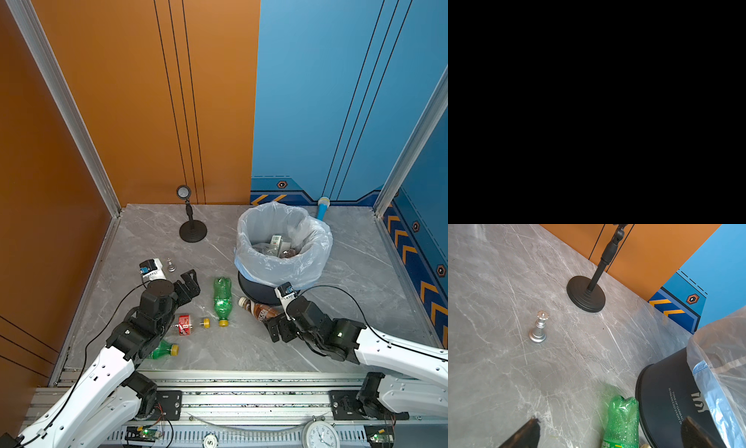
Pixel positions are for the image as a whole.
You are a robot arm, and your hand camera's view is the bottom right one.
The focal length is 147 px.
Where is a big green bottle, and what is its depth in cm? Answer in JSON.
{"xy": [620, 438], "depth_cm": 23.3}
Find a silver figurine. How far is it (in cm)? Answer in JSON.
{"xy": [539, 330], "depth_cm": 26.7}
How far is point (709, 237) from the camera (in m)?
0.43
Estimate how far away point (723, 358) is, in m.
0.21
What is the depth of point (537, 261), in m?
0.39
